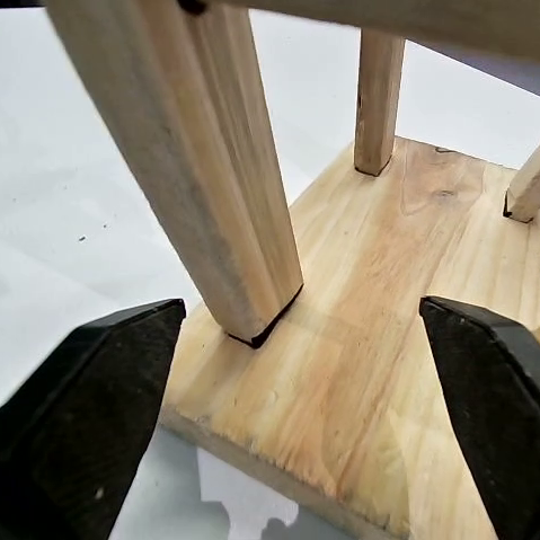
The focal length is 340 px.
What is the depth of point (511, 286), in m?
0.17
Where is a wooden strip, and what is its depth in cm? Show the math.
Position in the image: (222, 237)
Edge pixels: (136, 177), (265, 108)
Apparent size = sqrt((265 - 136)^2 + (177 - 108)^2) = 146 px
True size: about 3.6 cm
Distance = focal length * true size / apparent size = 340 * 3.6 / 146 = 8.4 cm
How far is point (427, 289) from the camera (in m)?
0.16
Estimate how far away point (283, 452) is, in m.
0.11
